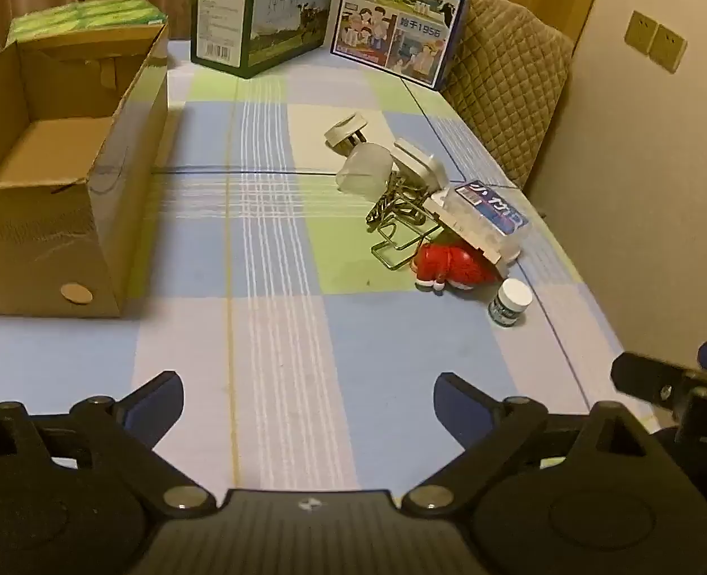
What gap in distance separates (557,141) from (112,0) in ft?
3.579

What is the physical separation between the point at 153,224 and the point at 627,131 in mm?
966

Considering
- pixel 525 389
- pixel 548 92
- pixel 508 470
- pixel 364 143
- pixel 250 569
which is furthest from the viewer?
pixel 548 92

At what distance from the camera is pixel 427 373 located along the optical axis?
315mm

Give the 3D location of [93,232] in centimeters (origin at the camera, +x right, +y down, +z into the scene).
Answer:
(-15.3, -3.2, 21.3)

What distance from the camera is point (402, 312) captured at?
1.147 feet

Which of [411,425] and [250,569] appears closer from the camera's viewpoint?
[250,569]

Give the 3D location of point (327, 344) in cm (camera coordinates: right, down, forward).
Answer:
(-1.9, 4.3, 31.2)

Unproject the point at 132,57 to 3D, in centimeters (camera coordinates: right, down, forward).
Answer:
(-25.8, -27.6, 39.7)

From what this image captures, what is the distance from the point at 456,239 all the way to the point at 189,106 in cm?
39.2

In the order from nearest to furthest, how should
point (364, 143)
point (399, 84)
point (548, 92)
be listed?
point (364, 143) → point (399, 84) → point (548, 92)

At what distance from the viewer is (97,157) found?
7.95 inches

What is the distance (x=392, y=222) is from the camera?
1.398 feet

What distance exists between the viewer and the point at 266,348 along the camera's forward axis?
0.977ft

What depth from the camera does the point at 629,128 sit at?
2.484 ft

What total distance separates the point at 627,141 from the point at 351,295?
2.741 feet

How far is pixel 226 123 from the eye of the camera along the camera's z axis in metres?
0.489

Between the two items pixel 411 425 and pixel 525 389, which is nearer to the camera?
pixel 411 425

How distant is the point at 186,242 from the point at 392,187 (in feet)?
0.713

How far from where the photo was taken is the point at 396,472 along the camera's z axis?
10.16 inches

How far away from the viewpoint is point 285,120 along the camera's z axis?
0.520 meters

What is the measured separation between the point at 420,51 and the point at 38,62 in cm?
61.3

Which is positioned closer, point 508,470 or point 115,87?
point 508,470
